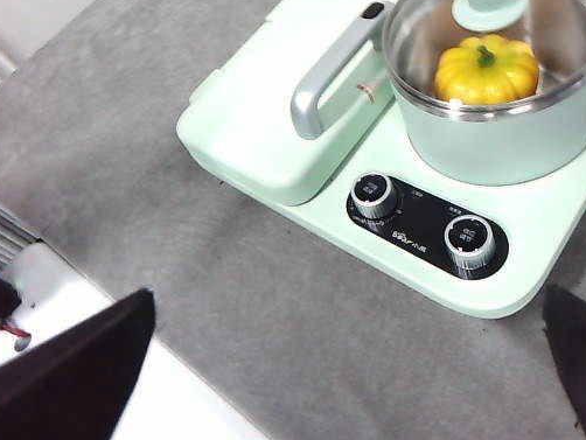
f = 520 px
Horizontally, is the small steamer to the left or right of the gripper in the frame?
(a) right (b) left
a
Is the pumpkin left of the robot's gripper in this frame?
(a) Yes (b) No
b
